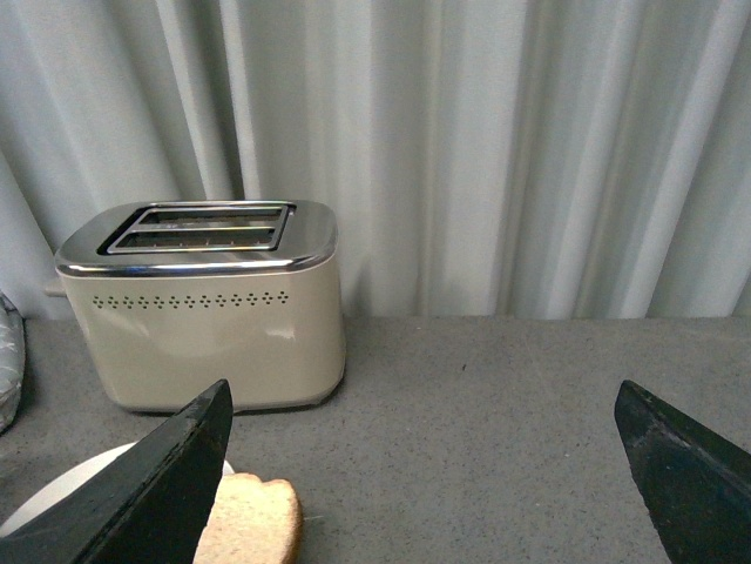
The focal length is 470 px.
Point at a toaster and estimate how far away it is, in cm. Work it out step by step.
Pixel: (207, 306)
Edges: (71, 308), (340, 303)
Span in pixels = √((340 - 71)² + (308 - 303)²) = 269 px
True span ≈ 23.9 cm
Depth = focal length × true span / span in pixels = 470 × 23.9 / 269 = 41.8 cm
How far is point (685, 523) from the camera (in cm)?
8.0
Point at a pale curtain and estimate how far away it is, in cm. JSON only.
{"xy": [493, 154], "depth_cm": 53.1}
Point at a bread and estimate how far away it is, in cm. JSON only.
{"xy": [252, 518], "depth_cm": 31.2}
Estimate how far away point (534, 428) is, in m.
0.466
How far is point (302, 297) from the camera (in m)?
0.414
